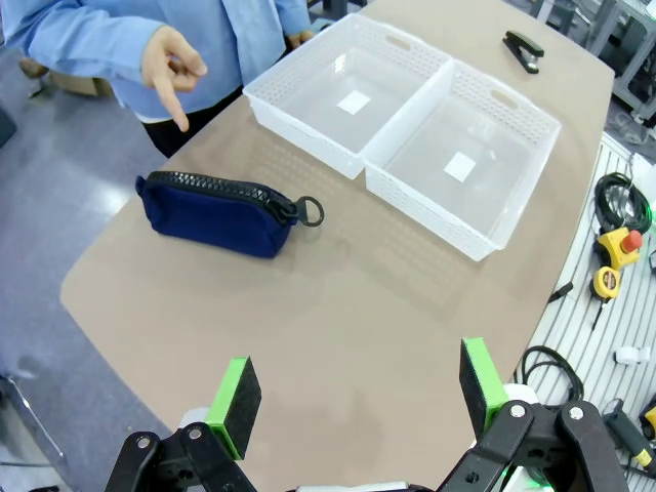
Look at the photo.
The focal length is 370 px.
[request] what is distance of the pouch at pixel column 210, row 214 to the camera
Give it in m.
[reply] Looks like 0.473m.
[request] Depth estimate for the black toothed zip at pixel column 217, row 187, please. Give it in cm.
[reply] Roughly 42.0cm.
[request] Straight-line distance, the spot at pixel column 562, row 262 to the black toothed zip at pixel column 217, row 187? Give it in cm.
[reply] Roughly 50.3cm in a straight line.
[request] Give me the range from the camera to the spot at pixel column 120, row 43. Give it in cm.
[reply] The spot at pixel column 120, row 43 sits about 38.5cm away.
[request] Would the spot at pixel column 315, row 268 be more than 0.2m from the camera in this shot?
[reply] Yep
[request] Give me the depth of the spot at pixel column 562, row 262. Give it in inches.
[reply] Close to 19.5in.
